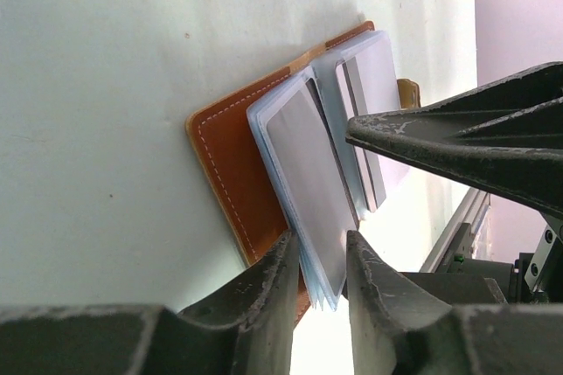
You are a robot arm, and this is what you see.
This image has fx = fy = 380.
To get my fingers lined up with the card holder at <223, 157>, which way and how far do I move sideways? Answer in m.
0.035 m left.

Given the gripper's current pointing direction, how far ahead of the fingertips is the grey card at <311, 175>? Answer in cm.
2.9 cm.

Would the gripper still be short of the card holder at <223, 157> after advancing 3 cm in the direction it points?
No.

